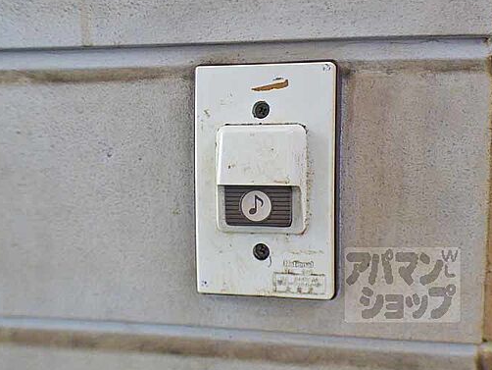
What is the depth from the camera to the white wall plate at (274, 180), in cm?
17.1
